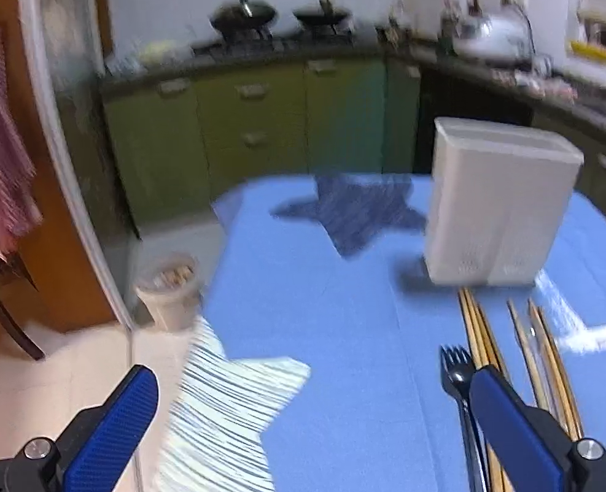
Question: Q: distance between the surface at (264, 343) and the surface at (277, 383) in centimeters?
Answer: I get 4.9 cm.

Question: Range to the surface at (379, 274) in centimeters?
Answer: Close to 42.3 cm.

Question: Is the surface at (264, 343) less than 15 cm from the camera? Yes or no?
Answer: No

